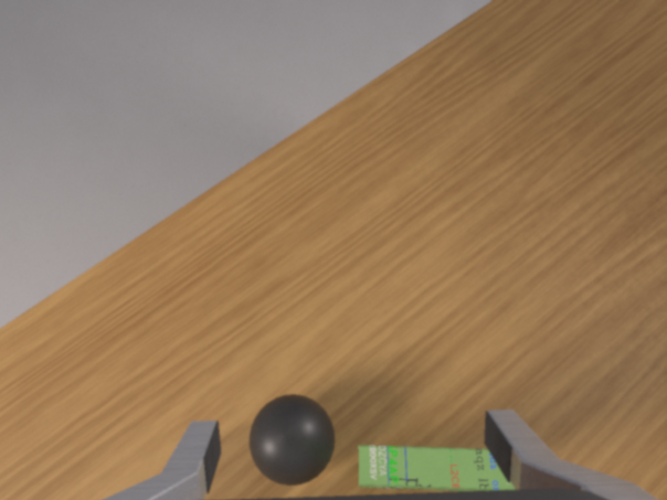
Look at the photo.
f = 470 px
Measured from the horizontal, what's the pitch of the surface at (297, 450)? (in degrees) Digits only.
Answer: 25
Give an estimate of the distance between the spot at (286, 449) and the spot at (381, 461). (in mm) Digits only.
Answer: 101
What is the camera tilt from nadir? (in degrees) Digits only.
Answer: 28
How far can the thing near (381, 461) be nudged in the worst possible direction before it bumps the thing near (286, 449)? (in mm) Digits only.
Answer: 19
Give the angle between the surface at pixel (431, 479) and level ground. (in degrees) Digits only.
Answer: 0
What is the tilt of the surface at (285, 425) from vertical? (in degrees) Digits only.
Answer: 80
